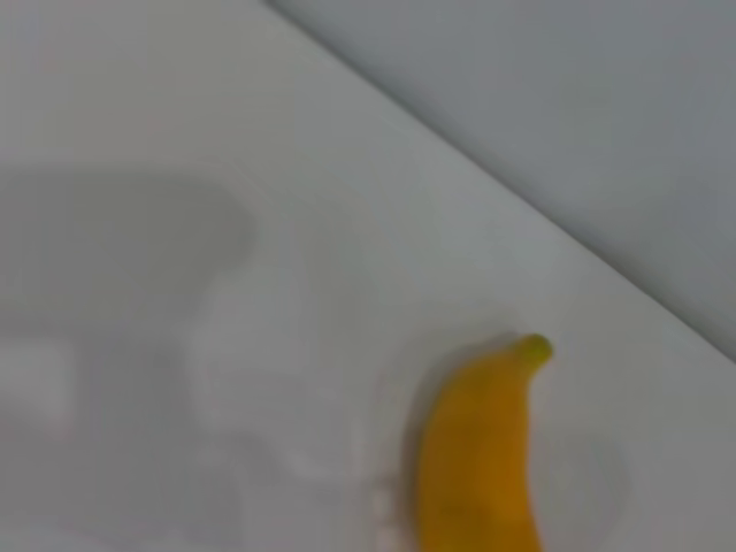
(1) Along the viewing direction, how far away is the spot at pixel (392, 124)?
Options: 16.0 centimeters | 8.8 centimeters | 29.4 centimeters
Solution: 29.4 centimeters
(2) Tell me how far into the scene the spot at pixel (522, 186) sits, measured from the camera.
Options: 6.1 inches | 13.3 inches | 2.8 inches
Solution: 13.3 inches
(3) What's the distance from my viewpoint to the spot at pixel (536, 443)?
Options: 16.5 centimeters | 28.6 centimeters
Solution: 28.6 centimeters
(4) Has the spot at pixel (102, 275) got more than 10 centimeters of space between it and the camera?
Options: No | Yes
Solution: Yes
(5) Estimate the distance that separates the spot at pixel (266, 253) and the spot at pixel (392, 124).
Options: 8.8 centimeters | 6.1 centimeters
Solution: 8.8 centimeters
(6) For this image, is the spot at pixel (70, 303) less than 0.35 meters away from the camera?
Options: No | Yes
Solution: Yes
